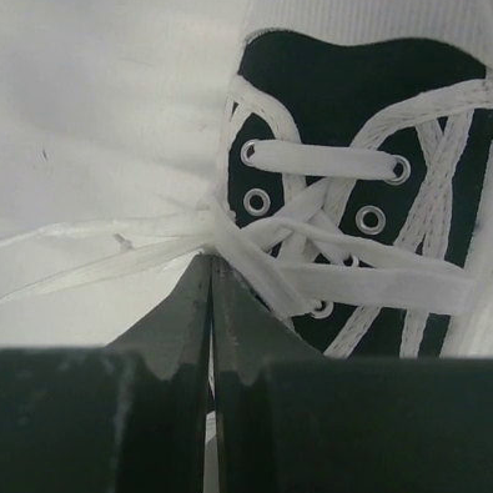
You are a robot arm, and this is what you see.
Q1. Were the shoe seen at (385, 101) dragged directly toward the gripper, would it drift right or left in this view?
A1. left

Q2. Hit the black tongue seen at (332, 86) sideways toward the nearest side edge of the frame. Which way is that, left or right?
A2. right

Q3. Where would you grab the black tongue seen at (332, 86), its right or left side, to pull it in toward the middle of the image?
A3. left

